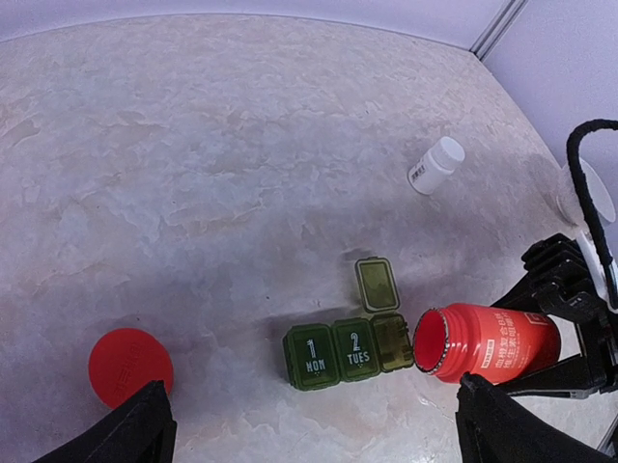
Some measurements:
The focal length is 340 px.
how much further back is the spot at pixel (213, 315) compared to the spot at pixel (141, 436)
I need it in cm. A rough figure will do. Write numbers in words.
Answer:
Fourteen centimetres.
which one is more distant the spot at pixel (558, 170) or the spot at pixel (551, 359)
Answer:
The spot at pixel (558, 170).
Find the real distance, not the image one, between the spot at pixel (558, 170) and the spot at pixel (275, 391). I need it in cm. A rough figure will do. Write numbers in words.
Answer:
Fifty-nine centimetres.
Is the spot at pixel (266, 416) more than 30 centimetres from where the picture was taken?
Answer:
Nope.
how far away is the spot at pixel (278, 404) from the camera in this shot
I need it in cm. A rough figure will do. Write numbers in words.
Answer:
Twenty centimetres.
I'd like the distance from the camera to the spot at pixel (275, 391). I need it in cm. A rough figure will do. Write numbers in words.
Answer:
Twenty centimetres.
